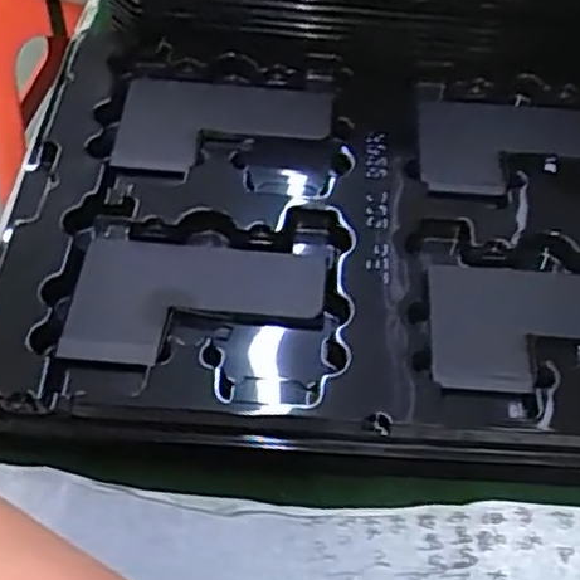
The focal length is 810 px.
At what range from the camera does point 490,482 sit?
0.290 metres

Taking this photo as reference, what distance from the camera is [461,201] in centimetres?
34.7

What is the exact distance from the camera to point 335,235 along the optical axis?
333 mm

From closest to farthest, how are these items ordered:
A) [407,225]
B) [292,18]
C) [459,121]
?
1. [407,225]
2. [459,121]
3. [292,18]

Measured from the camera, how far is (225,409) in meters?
0.275

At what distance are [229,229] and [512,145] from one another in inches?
5.55

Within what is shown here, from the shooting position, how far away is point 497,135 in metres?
0.377

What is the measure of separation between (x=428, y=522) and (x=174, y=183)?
176 mm

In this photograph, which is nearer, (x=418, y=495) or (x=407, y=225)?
(x=418, y=495)

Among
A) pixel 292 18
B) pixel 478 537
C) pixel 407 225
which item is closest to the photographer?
pixel 478 537

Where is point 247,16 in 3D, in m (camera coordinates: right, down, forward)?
(-0.022, -0.140, 0.420)

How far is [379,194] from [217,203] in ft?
0.223

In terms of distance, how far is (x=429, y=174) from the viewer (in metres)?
0.354

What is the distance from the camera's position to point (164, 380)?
28.3 cm

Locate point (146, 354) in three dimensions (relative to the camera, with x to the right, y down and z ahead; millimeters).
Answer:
(-52, 23, 293)

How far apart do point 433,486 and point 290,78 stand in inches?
8.16

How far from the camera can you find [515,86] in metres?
0.393

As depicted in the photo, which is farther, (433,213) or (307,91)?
(307,91)

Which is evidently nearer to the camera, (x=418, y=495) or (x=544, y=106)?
(x=418, y=495)

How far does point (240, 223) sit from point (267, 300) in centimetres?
3.5

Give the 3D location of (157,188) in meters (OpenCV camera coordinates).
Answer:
(-0.056, -0.043, 0.346)

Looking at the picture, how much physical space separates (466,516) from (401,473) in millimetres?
27

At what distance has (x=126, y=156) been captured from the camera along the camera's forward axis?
1.196 ft
